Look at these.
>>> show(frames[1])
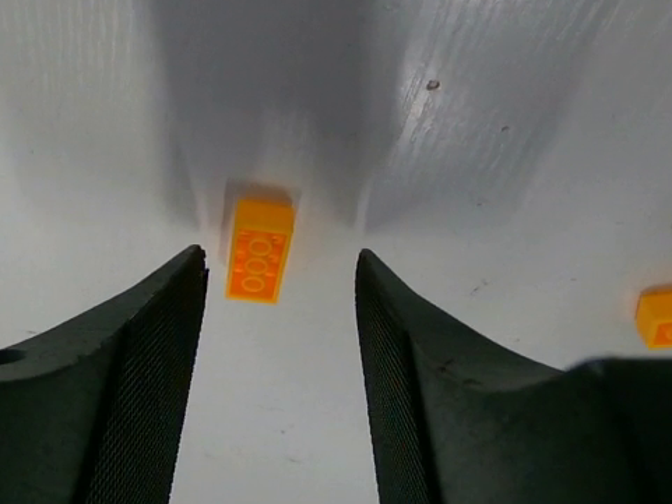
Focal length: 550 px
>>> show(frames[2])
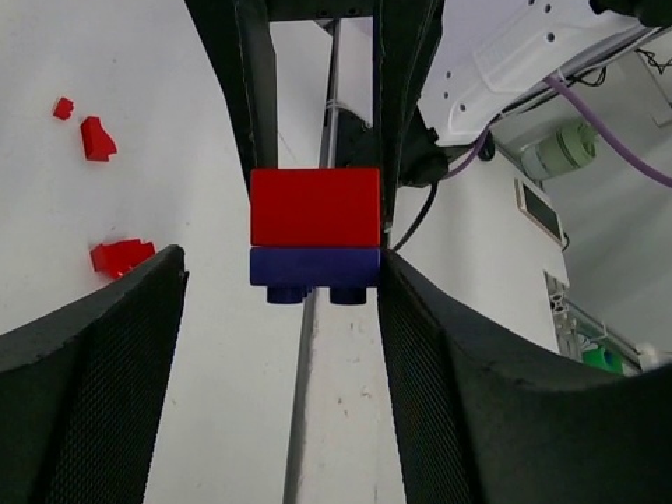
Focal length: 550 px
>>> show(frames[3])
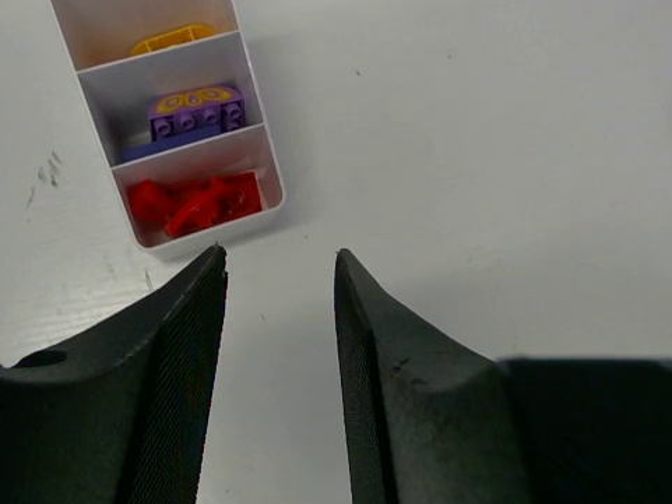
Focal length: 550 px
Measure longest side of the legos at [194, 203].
88 mm.
